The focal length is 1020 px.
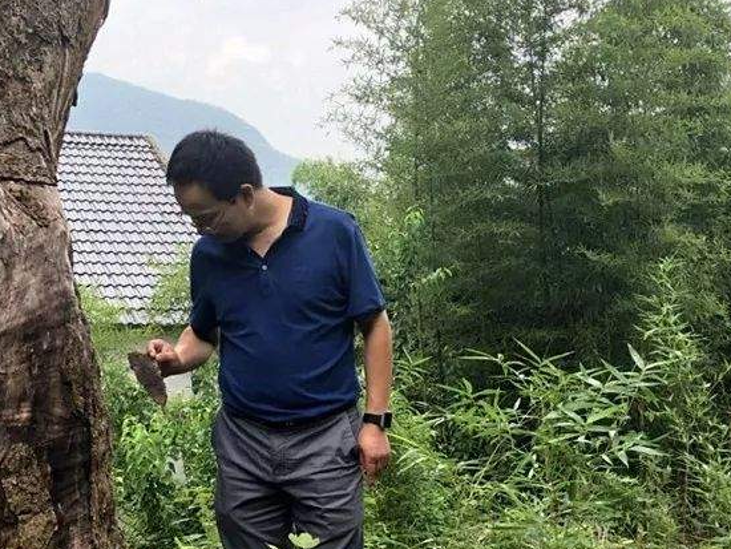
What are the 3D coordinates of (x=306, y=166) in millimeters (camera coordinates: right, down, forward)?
(-1638, -2937, 28360)

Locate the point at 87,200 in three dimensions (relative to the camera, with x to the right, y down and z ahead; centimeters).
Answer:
(-445, -118, 1633)

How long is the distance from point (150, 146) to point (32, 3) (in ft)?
55.7

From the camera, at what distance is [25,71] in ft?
7.64

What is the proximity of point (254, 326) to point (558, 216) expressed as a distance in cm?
474

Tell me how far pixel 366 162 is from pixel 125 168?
8.45 m

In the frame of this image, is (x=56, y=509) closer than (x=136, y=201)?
Yes

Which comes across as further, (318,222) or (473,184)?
(473,184)

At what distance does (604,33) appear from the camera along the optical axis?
6924 millimetres

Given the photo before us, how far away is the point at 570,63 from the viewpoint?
6.95 metres

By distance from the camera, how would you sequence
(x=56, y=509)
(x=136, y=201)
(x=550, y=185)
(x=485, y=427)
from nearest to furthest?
1. (x=56, y=509)
2. (x=485, y=427)
3. (x=550, y=185)
4. (x=136, y=201)

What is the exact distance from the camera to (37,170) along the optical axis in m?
2.29

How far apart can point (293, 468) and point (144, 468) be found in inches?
106

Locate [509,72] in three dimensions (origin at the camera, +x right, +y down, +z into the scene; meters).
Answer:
(0.96, -1.34, 6.99)

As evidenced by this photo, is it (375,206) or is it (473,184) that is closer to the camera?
(473,184)

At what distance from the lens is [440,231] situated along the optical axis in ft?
24.0

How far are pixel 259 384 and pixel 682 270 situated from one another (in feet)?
16.1

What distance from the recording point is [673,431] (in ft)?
15.5

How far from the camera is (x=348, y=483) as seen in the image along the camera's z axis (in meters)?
2.52

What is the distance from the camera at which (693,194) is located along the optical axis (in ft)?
23.6

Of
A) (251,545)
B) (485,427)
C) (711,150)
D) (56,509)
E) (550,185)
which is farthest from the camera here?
(711,150)

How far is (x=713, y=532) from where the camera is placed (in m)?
4.62

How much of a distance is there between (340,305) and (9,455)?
0.90m
